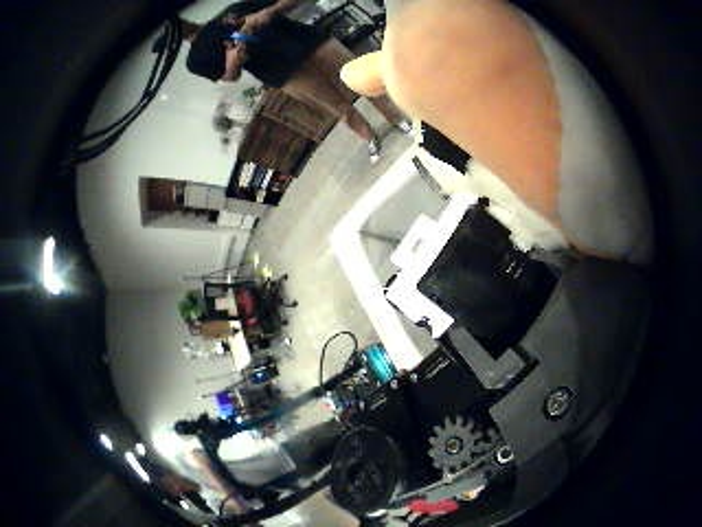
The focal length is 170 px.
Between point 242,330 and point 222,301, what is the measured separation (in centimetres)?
83.7

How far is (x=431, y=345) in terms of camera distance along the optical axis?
17.4 centimetres

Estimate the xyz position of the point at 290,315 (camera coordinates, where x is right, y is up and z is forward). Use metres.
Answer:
(-0.745, -0.734, 2.001)

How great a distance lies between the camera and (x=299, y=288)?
6.160 ft

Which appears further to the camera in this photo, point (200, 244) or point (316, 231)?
point (200, 244)

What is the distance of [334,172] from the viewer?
158.7 cm

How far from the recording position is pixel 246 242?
3.201 metres

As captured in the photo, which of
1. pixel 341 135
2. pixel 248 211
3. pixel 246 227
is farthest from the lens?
pixel 246 227

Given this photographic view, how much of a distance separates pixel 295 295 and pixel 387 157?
69.89 inches

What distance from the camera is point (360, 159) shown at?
4.479 ft

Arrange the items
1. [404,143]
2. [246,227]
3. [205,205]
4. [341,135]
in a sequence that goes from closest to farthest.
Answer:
[404,143], [341,135], [205,205], [246,227]

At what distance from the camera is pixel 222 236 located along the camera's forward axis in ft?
8.913

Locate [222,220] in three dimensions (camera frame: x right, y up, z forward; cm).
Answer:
(-229.6, 69.8, 250.0)

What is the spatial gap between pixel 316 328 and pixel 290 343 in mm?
715

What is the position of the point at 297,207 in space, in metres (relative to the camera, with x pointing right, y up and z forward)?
(-0.656, 0.664, 2.017)

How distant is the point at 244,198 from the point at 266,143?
0.992m

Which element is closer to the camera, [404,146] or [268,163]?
[404,146]

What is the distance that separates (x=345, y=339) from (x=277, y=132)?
7.557 ft

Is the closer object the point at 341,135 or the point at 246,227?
the point at 341,135

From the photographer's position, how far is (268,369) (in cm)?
235.2

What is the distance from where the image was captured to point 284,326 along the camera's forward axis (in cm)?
211.4

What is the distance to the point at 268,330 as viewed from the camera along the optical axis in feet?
7.237

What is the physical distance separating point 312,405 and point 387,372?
2138 mm
